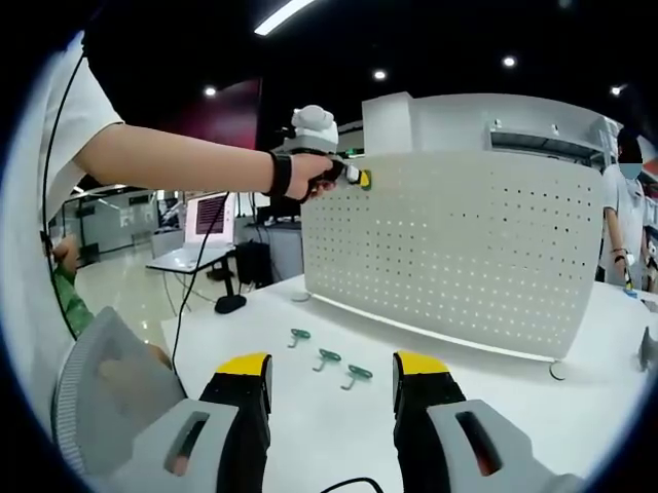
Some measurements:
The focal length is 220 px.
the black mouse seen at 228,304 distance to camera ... 20.9 inches
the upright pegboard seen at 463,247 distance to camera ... 13.3 inches
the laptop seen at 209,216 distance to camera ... 32.1 inches
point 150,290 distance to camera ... 94.8 inches
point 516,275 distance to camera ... 10.8 inches
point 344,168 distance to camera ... 13.3 inches
